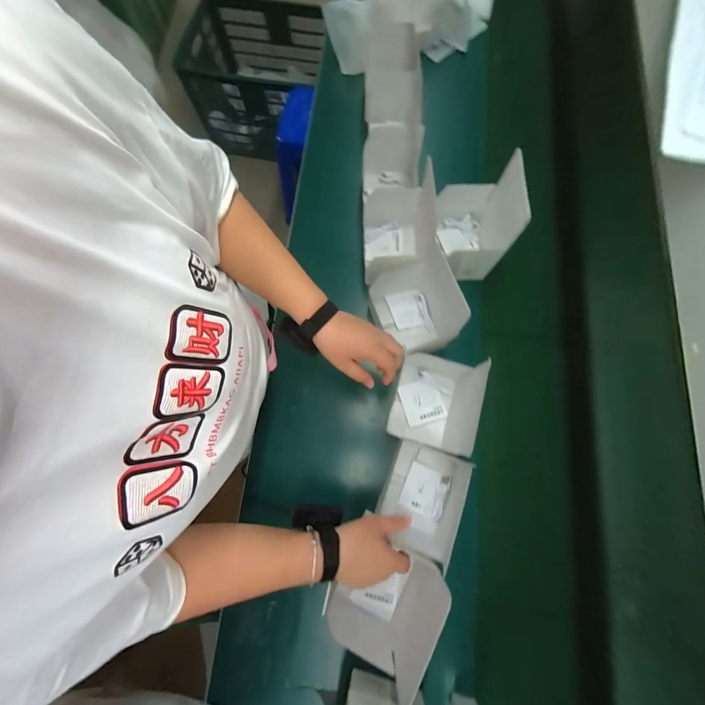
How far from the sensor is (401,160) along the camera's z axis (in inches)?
28.47

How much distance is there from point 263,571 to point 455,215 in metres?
0.72

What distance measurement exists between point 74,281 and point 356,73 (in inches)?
37.85

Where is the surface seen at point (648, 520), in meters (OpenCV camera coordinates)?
(0.546, 0.310, 0.574)

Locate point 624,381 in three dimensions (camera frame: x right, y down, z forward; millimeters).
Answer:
(533, 56, 610)

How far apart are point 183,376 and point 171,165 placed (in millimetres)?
153

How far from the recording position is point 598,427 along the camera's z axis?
630 mm

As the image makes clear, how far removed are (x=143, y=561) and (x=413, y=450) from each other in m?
0.44

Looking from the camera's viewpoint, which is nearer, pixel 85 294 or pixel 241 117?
pixel 85 294

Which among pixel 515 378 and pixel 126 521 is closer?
pixel 126 521

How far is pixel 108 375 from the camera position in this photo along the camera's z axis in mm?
179

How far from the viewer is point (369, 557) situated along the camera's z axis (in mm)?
426

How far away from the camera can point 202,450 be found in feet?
0.88

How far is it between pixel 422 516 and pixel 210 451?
0.43 m

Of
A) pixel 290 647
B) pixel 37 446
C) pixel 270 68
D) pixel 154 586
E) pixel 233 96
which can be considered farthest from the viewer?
pixel 270 68

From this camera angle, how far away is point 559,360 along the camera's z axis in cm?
65.6

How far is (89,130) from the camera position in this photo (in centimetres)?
15.5

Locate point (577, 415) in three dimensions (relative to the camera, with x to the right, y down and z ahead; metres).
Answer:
(0.466, 0.129, 0.644)

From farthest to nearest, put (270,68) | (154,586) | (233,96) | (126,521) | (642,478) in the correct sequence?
1. (270,68)
2. (233,96)
3. (642,478)
4. (154,586)
5. (126,521)

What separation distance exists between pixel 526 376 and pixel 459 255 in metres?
0.31

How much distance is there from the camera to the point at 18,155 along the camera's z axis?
0.448 ft

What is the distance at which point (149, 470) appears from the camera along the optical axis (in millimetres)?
230

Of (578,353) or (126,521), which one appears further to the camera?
(578,353)
